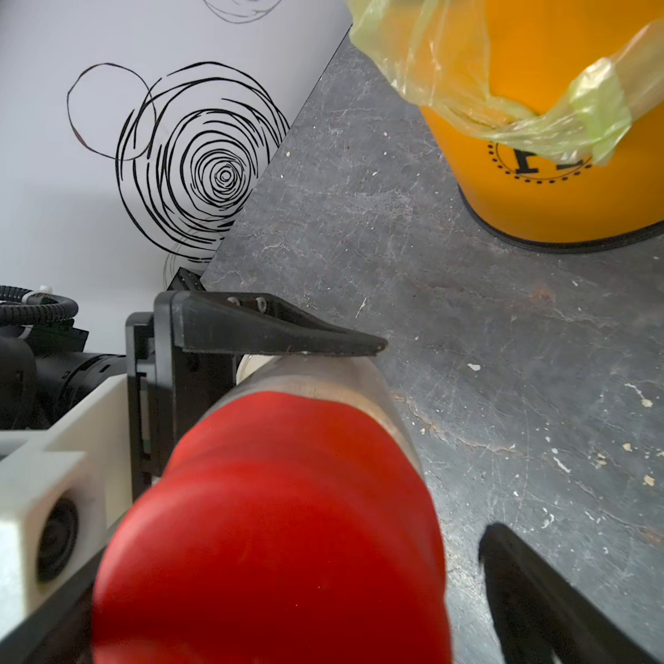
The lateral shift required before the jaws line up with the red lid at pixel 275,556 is 7 mm left.
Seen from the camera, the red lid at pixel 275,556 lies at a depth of 61 mm.
